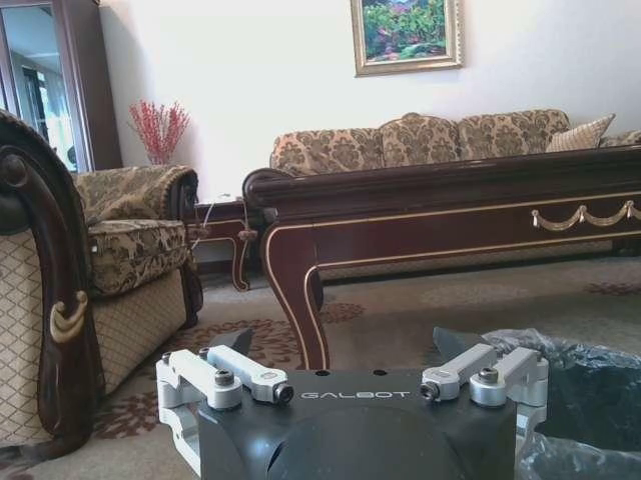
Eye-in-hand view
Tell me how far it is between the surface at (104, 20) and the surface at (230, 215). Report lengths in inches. Roughly 75.9 inches.
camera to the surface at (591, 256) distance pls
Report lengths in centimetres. Looks like 213.3 centimetres.
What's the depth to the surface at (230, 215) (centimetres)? Its depth is about 213.4 centimetres.
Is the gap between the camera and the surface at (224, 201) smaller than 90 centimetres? no
